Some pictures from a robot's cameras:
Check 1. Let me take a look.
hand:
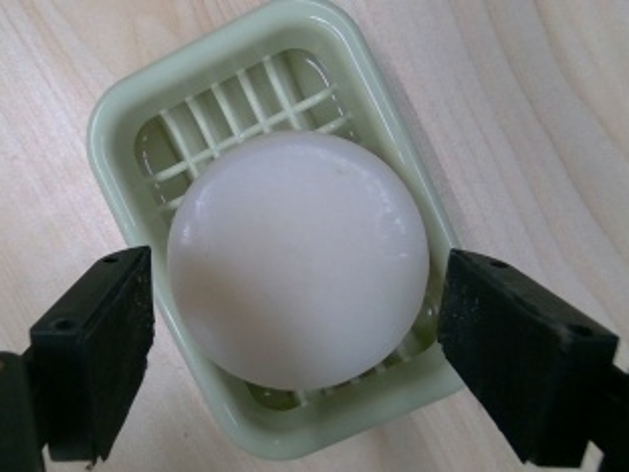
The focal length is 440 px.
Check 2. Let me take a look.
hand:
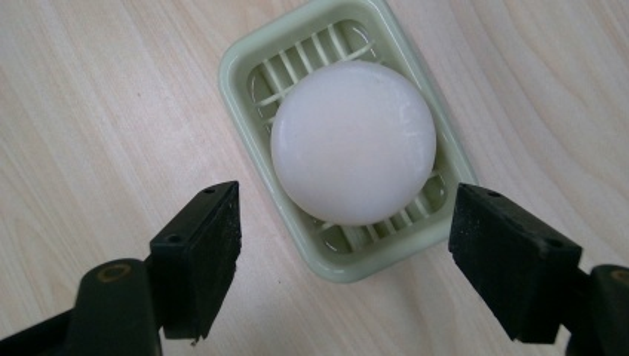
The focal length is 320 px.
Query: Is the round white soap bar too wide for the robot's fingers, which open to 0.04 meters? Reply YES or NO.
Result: YES
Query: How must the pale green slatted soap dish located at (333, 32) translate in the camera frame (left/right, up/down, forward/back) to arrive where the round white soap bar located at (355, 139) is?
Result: right by 0.006 meters, down by 0.055 meters, back by 0.032 meters
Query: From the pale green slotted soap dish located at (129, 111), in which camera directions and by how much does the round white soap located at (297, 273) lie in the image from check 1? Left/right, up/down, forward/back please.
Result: right by 0.045 meters, down by 0.044 meters, back by 0.020 meters
